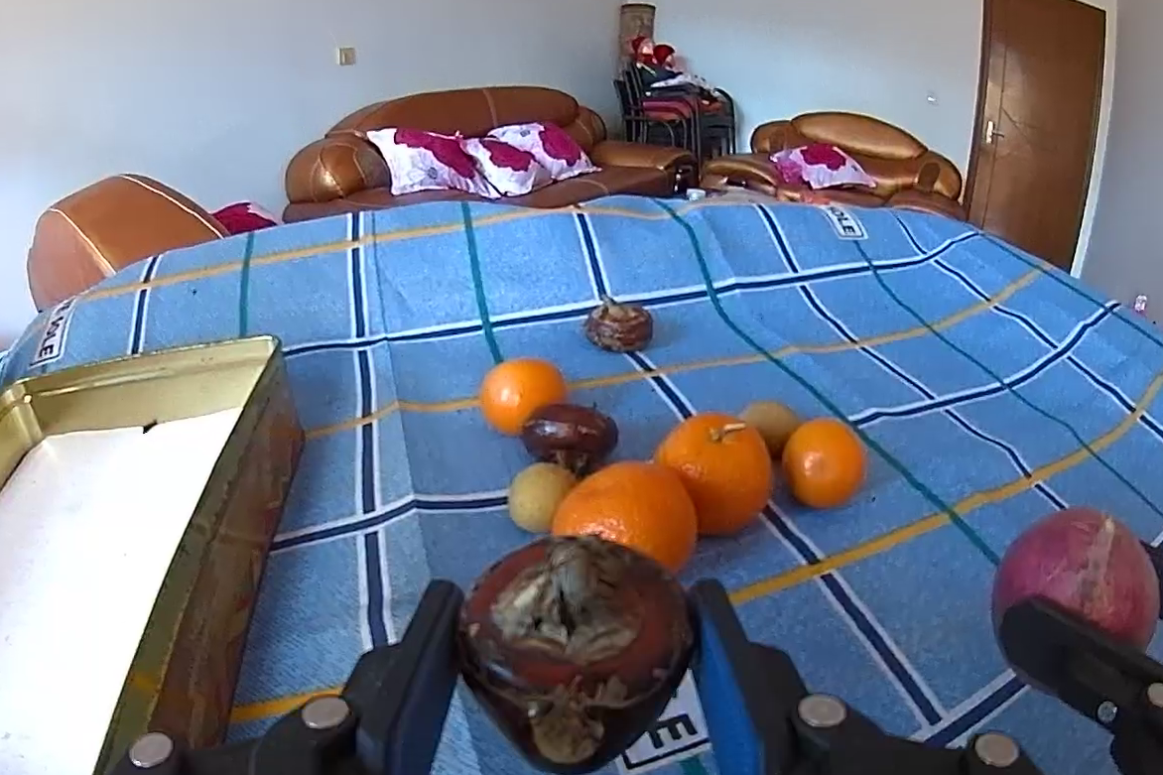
In terms of the image's left and right, which way does the small brown fruit @ (621, 326) go to reach the gold tin tray @ (186, 649)? Return JSON. -> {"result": "left"}
Where the gold tin tray @ (186, 649) is the reference, is the small tan fruit @ (539, 487) right or left of it in the photo? Return JSON. -> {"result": "right"}
In relation to the dark chestnut-like fruit @ (578, 635), is the gold tin tray @ (186, 649) right or left in the image? Return JSON. -> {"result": "left"}
Which direction in the image, down or up, should the gold tin tray @ (186, 649) be moved toward the small tan fruit @ (539, 487)? Return JSON. -> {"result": "up"}
Would a finger opening of 9 cm be too small for the dark chestnut-like fruit @ (578, 635)? Return JSON. -> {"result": false}
Compared with the small tan fruit @ (539, 487), is the gold tin tray @ (186, 649) farther from the camera or closer to it? Return JSON. -> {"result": "closer"}
Would a robot that picked up the small tan fruit @ (539, 487) and carried it to the dark chestnut-like fruit @ (578, 635) need to move it farther from the camera or closer to the camera? Return JSON. -> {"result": "closer"}
With respect to the picture, does the small tan fruit @ (539, 487) head down or up to reach the small brown fruit @ (621, 326)? Return JSON. -> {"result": "up"}
